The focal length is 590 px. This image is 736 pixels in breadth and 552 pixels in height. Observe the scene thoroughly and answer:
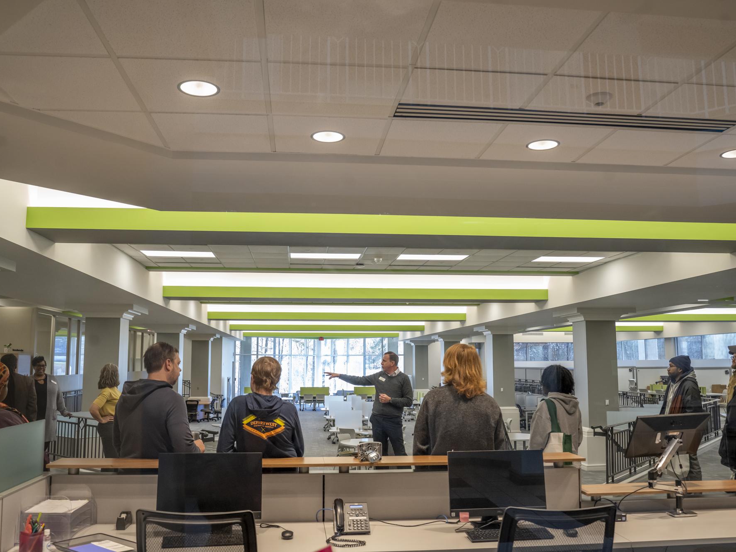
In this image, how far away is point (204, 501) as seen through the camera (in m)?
2.90

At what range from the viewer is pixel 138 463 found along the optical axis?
10.8 ft

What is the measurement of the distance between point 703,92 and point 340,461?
2697 millimetres

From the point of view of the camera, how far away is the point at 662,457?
154 inches

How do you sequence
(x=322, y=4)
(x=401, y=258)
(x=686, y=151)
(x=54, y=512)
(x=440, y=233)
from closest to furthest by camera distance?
(x=322, y=4) → (x=54, y=512) → (x=686, y=151) → (x=440, y=233) → (x=401, y=258)

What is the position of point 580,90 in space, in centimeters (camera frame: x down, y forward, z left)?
(-89, 281, -102)

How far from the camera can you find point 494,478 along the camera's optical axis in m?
3.15

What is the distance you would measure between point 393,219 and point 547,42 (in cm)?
321

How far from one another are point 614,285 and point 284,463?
22.3ft

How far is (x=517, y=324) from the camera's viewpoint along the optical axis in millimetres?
14808

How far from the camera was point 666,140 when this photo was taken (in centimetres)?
347

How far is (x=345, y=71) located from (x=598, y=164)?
6.95ft

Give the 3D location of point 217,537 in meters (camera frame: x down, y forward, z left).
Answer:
(1.09, 2.42, 0.63)

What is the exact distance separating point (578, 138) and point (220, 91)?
2.04m

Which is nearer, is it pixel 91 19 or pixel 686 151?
pixel 91 19

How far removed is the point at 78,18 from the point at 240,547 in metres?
2.17

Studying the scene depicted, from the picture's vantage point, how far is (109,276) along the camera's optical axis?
758 cm

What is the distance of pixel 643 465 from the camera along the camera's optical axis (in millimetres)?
7802

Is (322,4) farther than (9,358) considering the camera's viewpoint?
No

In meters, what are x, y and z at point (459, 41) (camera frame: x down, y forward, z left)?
(-0.95, 2.37, -0.37)

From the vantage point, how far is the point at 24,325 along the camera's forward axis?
48.2 feet

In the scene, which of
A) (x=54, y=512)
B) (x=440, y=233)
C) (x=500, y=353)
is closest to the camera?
(x=54, y=512)

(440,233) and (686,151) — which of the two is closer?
(686,151)
